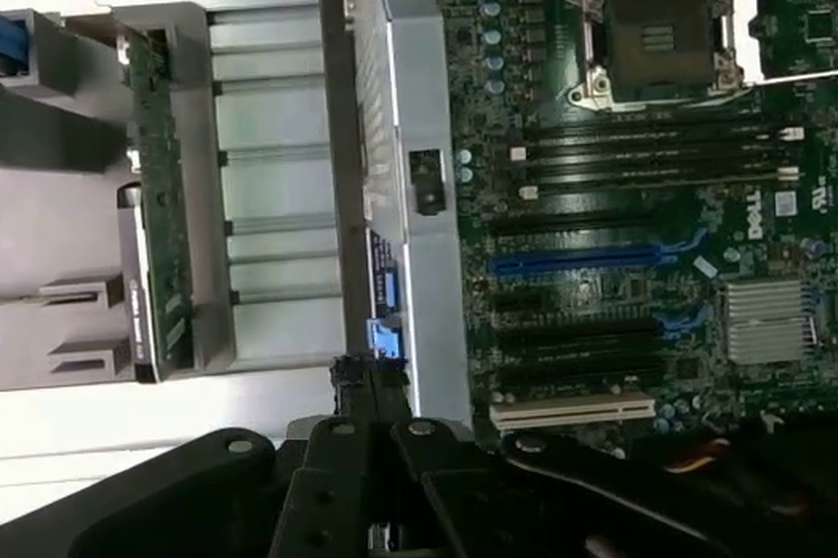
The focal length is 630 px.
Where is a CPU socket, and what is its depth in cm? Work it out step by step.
Position in the image: (656, 50)
Endpoints: (582, 44), (731, 35)
Apparent size = sqrt((731 - 582)^2 + (44 - 35)^2) = 149 px
True size: about 8.1 cm
Depth = focal length * true size / apparent size = 630 * 8.1 / 149 = 34.2 cm
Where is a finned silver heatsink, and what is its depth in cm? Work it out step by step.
Position in the image: (770, 322)
Endpoints: (766, 281), (772, 362)
Apparent size = sqrt((772 - 766)^2 + (362 - 281)^2) = 81 px
True size: about 4.5 cm
Depth = focal length * true size / apparent size = 630 * 4.5 / 81 = 35.0 cm
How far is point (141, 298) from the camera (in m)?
0.279
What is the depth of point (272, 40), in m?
0.354
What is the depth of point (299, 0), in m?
0.353
